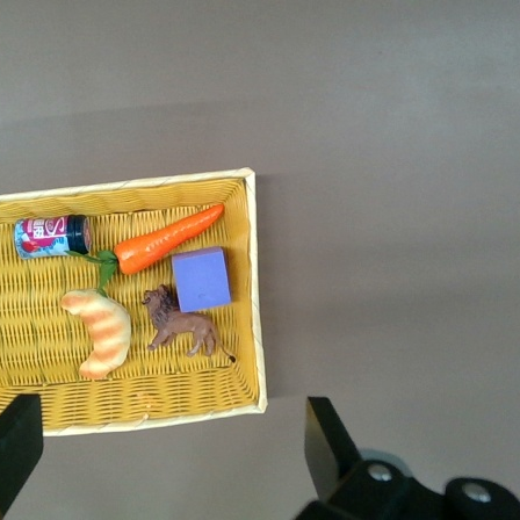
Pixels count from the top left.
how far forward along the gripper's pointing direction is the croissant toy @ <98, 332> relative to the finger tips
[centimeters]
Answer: 37.0
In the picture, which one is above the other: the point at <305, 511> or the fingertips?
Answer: the fingertips
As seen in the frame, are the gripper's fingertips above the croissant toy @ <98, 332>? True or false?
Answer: false
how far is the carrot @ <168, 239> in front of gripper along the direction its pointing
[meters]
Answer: 0.376
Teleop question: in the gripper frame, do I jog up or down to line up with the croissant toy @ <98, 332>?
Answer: down
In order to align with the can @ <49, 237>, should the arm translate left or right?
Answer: left
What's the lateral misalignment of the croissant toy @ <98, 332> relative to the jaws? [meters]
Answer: 0.119 to the left
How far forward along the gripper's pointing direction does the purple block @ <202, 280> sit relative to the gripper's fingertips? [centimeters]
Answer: 34.9
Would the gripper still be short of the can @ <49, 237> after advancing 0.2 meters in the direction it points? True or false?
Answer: true
